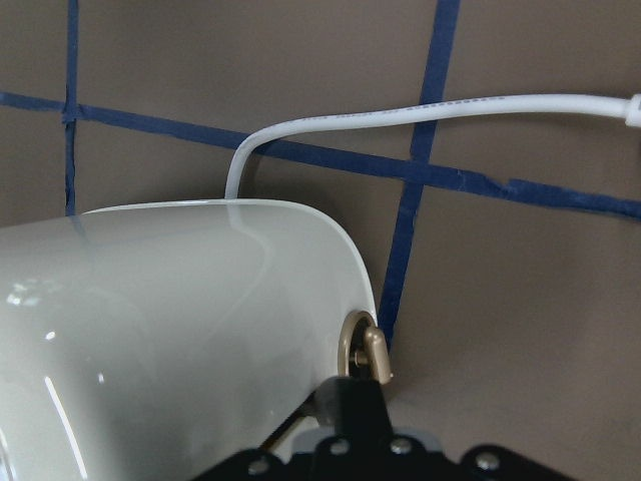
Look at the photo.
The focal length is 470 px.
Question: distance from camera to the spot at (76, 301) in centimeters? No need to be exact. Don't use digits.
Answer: thirteen centimetres

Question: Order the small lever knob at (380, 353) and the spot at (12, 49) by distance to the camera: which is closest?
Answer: the small lever knob at (380, 353)

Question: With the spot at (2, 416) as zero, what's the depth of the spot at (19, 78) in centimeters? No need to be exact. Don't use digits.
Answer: twenty-two centimetres

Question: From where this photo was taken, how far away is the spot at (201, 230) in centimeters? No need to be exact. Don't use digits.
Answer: eighteen centimetres

